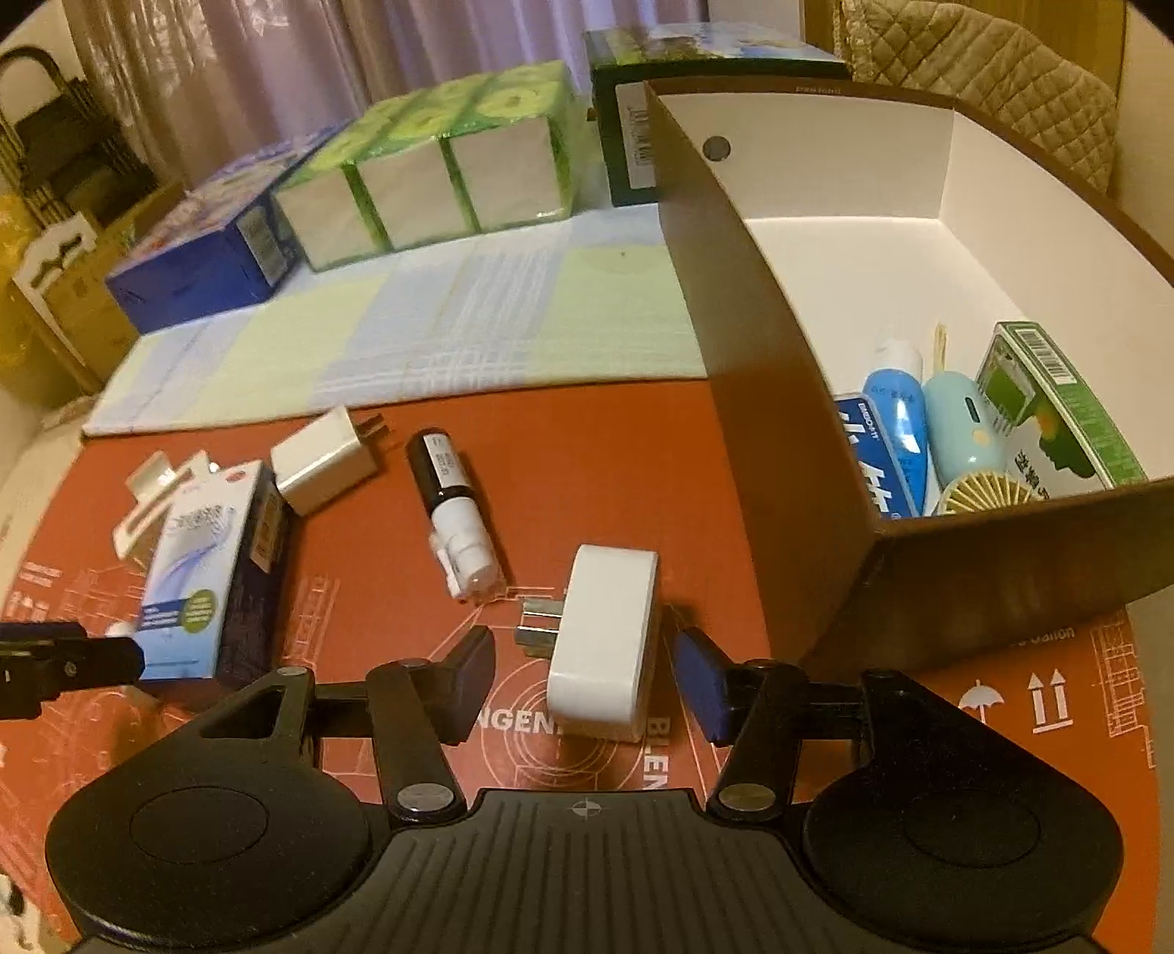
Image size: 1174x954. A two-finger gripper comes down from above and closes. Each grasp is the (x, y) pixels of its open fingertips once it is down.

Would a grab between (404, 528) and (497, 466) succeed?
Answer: Yes

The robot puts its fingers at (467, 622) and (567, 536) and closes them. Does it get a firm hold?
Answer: No

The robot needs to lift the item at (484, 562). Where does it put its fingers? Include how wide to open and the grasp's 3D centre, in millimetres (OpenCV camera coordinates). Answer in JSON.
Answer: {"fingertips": [[407, 534], [501, 493]], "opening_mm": 47, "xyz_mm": [-59, 3, 243]}

